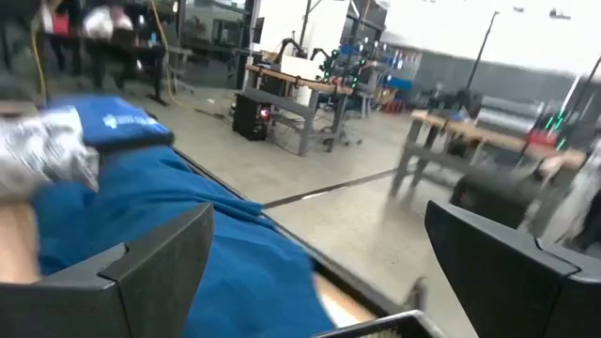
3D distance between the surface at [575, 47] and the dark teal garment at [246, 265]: 4.78 metres
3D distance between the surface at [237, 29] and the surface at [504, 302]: 5.19 metres
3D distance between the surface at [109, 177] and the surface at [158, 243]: 0.31 metres
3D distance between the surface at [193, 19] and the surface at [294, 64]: 2.14 metres
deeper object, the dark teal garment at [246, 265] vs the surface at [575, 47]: The surface at [575, 47]
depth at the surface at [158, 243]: 0.07 metres
